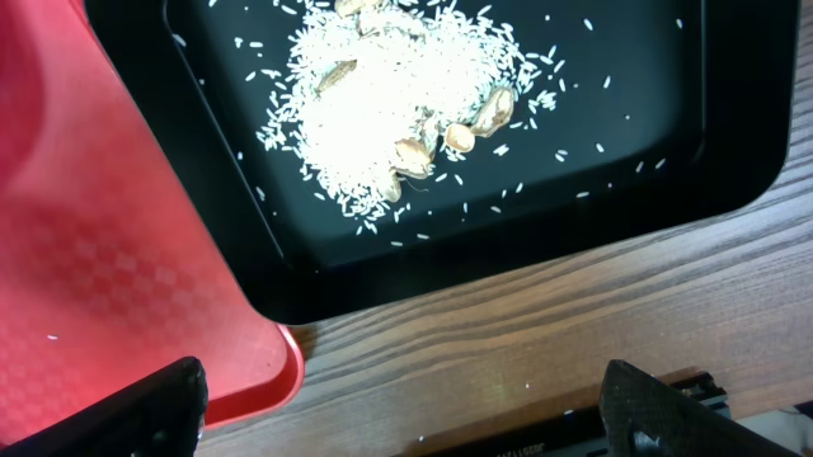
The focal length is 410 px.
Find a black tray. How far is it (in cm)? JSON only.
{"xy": [712, 151], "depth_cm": 21.5}
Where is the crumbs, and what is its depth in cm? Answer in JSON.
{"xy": [380, 103], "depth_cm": 20.4}
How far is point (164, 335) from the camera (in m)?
0.279
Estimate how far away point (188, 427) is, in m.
0.088
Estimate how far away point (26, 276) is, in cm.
26.0
